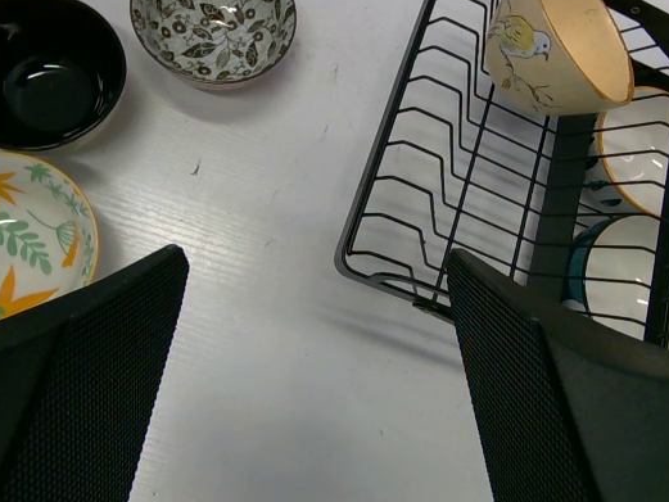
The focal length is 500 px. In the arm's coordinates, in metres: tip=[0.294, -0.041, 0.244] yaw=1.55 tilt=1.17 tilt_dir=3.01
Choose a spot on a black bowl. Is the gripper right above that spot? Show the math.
Black bowl: at (26, 68)
Spot straight below the gripper: (247, 304)
Offset right in the picture ≈ -0.168 m
Offset up in the picture ≈ 0.158 m
Picture right, in the arm's axes = (cos(yaw), sin(yaw)) = (cos(1.55), sin(1.55)) = (0.021, 1.000)
Picture up, in the arm's axes = (-sin(yaw), cos(yaw)) = (-1.000, 0.021)
Move = offset right × picture right + offset up × picture up = -0.168 × (0.021, 1.000) + 0.158 × (-1.000, 0.021) = (-0.162, -0.165) m
New position = tip + move = (0.294, -0.041) + (-0.162, -0.165) = (0.132, -0.206) m
Length of the move = √((-0.162)² + (-0.165)²) = 0.231 m
Lined up (within 0.02 m)? 0.231 ≥ 0.02, so no
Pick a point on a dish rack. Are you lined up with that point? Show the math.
Dish rack: at (471, 173)
Spot straight below the gripper: (247, 304)
Offset right in the picture ≈ 0.188 m
Offset up in the picture ≈ 0.118 m
Picture right, in the arm's axes = (cos(yaw), sin(yaw)) = (cos(1.55), sin(1.55)) = (0.021, 1.000)
Picture up, in the arm's axes = (-sin(yaw), cos(yaw)) = (-1.000, 0.021)
Move = offset right × picture right + offset up × picture up = 0.188 × (0.021, 1.000) + 0.118 × (-1.000, 0.021) = (-0.114, 0.190) m
New position = tip + move = (0.294, -0.041) + (-0.114, 0.190) = (0.180, 0.149) m
Length of the move = √((-0.114)² + 0.190²) = 0.222 m
Lined up (within 0.02 m)? 0.222 ≥ 0.02, so no
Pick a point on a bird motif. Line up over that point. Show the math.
Bird motif: at (520, 40)
Spot straight below the gripper: (247, 304)
Offset right in the picture ≈ 0.145 m
Offset up in the picture ≈ 0.154 m
Picture right, in the arm's axes = (cos(yaw), sin(yaw)) = (cos(1.55), sin(1.55)) = (0.021, 1.000)
Picture up, in the arm's axes = (-sin(yaw), cos(yaw)) = (-1.000, 0.021)
Move = offset right × picture right + offset up × picture up = 0.145 × (0.021, 1.000) + 0.154 × (-1.000, 0.021) = (-0.151, 0.148) m
New position = tip + move = (0.294, -0.041) + (-0.151, 0.148) = (0.143, 0.107) m
Length of the move = √((-0.151)² + 0.148²) = 0.211 m
Already lined up (within 0.02 m)? 0.211 ≥ 0.02, so no
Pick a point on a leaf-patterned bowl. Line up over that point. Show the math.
Leaf-patterned bowl: at (212, 7)
Spot straight below the gripper: (247, 304)
Offset right in the picture ≈ -0.044 m
Offset up in the picture ≈ 0.234 m
Picture right, in the arm's axes = (cos(yaw), sin(yaw)) = (cos(1.55), sin(1.55)) = (0.021, 1.000)
Picture up, in the arm's axes = (-sin(yaw), cos(yaw)) = (-1.000, 0.021)
Move = offset right × picture right + offset up × picture up = -0.044 × (0.021, 1.000) + 0.234 × (-1.000, 0.021) = (-0.235, -0.039) m
New position = tip + move = (0.294, -0.041) + (-0.235, -0.039) = (0.059, -0.080) m
Length of the move = √((-0.235)² + (-0.039)²) = 0.238 m
Already lined up (within 0.02 m)? 0.238 ≥ 0.02, so no
